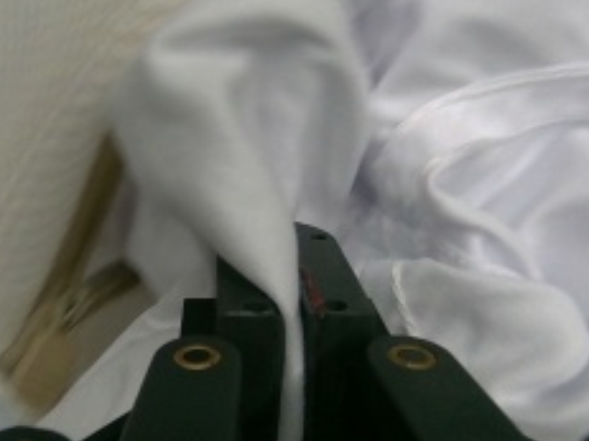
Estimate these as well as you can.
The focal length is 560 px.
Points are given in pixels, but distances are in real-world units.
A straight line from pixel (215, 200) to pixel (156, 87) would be 2 cm long.
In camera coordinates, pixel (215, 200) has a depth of 9 cm.
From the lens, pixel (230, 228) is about 9 cm away.
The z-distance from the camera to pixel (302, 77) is 10 cm.
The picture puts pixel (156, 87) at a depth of 9 cm.
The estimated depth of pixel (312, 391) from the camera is 8 cm.
